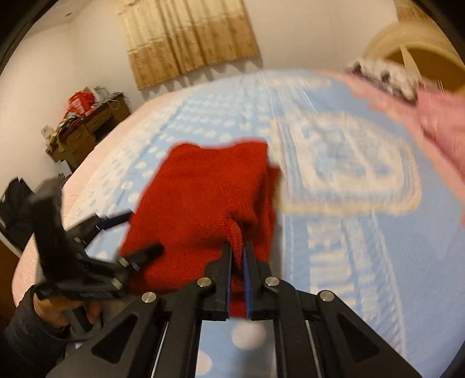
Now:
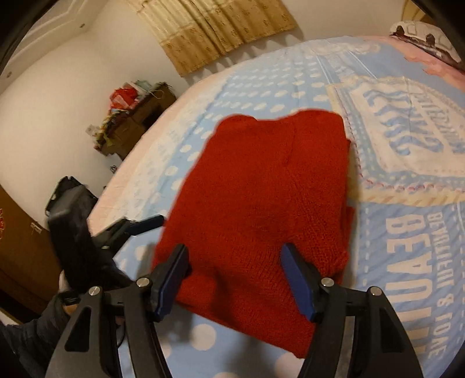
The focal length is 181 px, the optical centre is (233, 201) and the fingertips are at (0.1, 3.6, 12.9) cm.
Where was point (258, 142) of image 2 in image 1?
[201, 167]
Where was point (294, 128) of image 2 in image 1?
[230, 156]
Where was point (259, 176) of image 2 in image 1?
[200, 194]
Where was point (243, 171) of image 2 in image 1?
[189, 190]
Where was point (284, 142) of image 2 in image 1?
[222, 168]
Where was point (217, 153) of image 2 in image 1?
[168, 174]
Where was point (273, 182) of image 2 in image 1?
[211, 200]
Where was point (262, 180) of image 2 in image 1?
[203, 198]
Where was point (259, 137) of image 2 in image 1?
[203, 162]
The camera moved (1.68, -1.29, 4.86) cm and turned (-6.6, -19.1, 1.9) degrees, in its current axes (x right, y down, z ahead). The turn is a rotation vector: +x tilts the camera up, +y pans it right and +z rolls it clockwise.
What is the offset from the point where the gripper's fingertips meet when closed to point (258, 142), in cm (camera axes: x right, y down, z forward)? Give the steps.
In image 1: (201, 167)
Lens distortion: small
Corrected for the turn = (201, 167) rotated by (6.6, 19.1, -1.9) degrees = (260, 145)
Parallax in y = 145 - 142 = 3 px, too small to triangulate
Depth ≈ 19.9 cm
Right of the camera ≈ 2.8 cm
Down from the camera ≈ -6.8 cm
From the fingertips = (right, down, depth) - fingertips = (2.8, -6.8, 19.9) - (0.1, 3.6, 12.9) = (2.7, -10.4, 7.0) cm
Would closing now pinch that exact spot? no
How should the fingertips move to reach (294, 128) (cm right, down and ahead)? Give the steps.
In image 1: (230, 156)
Lens distortion: too large to triangulate
Depth ≈ 18.3 cm
Right of the camera ≈ 6.8 cm
Down from the camera ≈ -8.2 cm
From the fingertips = (right, down, depth) - fingertips = (6.8, -8.2, 18.3) - (0.1, 3.6, 12.9) = (6.7, -11.8, 5.4) cm
Would closing now pinch that exact spot? no
